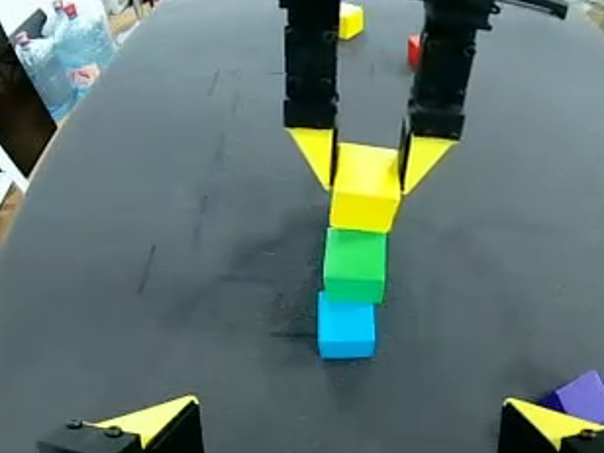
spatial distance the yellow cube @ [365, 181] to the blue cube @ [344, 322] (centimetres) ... 8
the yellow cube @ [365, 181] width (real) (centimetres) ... 3
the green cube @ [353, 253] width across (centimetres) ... 3
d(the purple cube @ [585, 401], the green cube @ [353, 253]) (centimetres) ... 15
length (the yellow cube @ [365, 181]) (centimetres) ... 4
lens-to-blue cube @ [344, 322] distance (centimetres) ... 22
